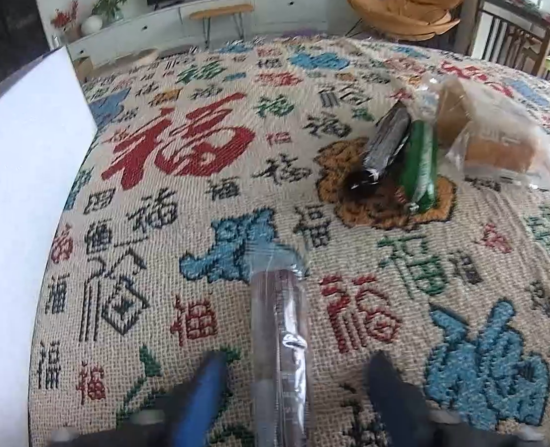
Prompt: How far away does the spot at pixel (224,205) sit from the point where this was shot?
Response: The camera is 18 centimeters from the spot at pixel (224,205).

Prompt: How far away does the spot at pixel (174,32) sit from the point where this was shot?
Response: The camera is 210 centimeters from the spot at pixel (174,32).

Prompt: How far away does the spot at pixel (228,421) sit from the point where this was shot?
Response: The camera is 10 centimeters from the spot at pixel (228,421).

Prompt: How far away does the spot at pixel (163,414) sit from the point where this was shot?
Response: The camera is 7 centimeters from the spot at pixel (163,414).

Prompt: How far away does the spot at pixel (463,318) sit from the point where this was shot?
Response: The camera is 12 centimeters from the spot at pixel (463,318).

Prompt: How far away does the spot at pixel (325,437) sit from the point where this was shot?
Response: The camera is 10 centimeters from the spot at pixel (325,437).

